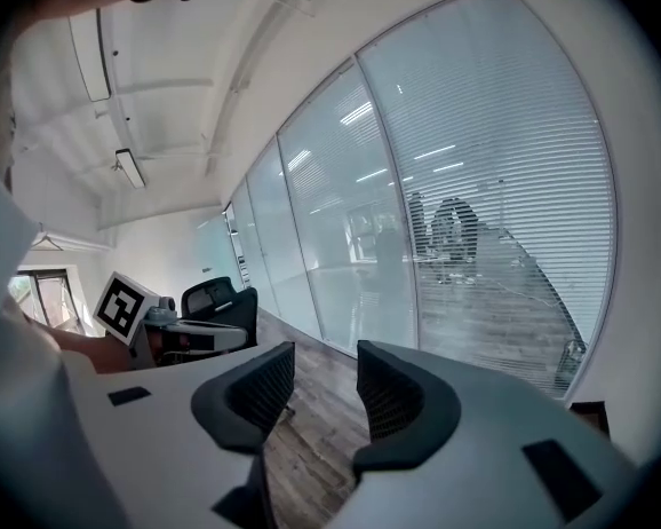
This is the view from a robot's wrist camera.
Camera distance of pixel (348, 144) in feet? 3.4 feet
How far does pixel (320, 297) lie from the point of view of this shot in feet? 5.7 feet
what is distance of pixel (191, 156) to the camera
(in feet) 8.2 feet
Compared with pixel (365, 306), is pixel (446, 314) closer to the camera? Yes or no? Yes
